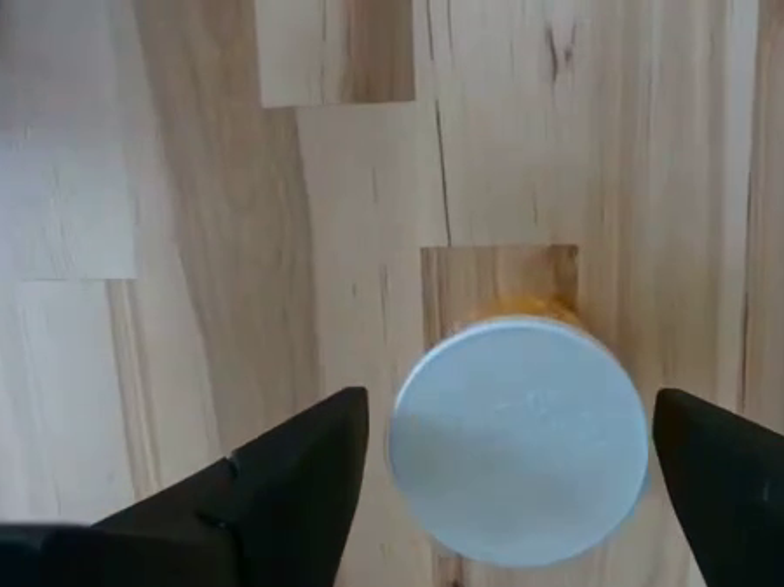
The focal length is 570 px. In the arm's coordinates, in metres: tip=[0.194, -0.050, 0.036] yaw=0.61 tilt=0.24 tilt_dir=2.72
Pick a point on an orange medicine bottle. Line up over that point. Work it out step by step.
Orange medicine bottle: at (518, 443)
Spot straight below the gripper: (522, 415)
Gap right in the image ≈ 0.000 m
Gap up in the image ≈ -0.001 m
Image right, in the arm's axes = (cos(yaw), sin(yaw)) = (cos(0.61), sin(0.61)) = (0.820, 0.573)
Image up, in the arm's axes = (-sin(yaw), cos(yaw)) = (-0.573, 0.820)
Move = gap right * image right + gap up * image up = 0.000 * (0.820, 0.573) + (-0.001) * (-0.573, 0.820) = (0.001, -0.001) m
Goal = tip + move = (0.194, -0.050) + (0.001, -0.001) = (0.195, -0.051) m
Length of the move = sqrt(0.001^2 + (-0.001)^2) = 0.001 m
Lined up to begin with (within 0.02 m)? 0.001 < 0.02, so yes
